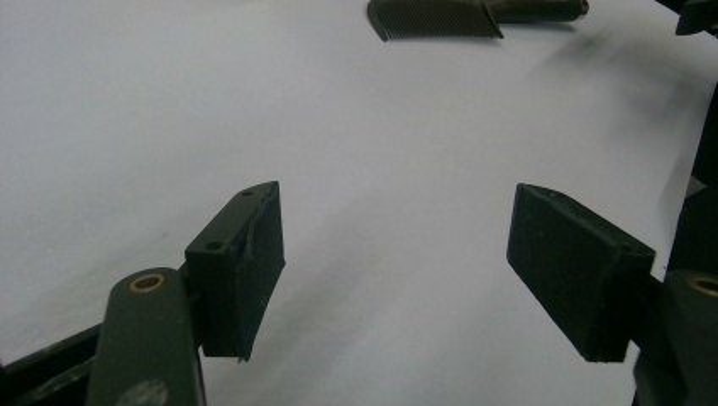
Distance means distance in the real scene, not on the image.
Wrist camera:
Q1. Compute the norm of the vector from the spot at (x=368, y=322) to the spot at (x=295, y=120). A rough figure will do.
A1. 11 cm

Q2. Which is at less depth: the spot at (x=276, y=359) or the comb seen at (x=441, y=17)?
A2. The spot at (x=276, y=359)

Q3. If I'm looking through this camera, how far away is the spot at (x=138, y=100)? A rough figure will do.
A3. 17 cm

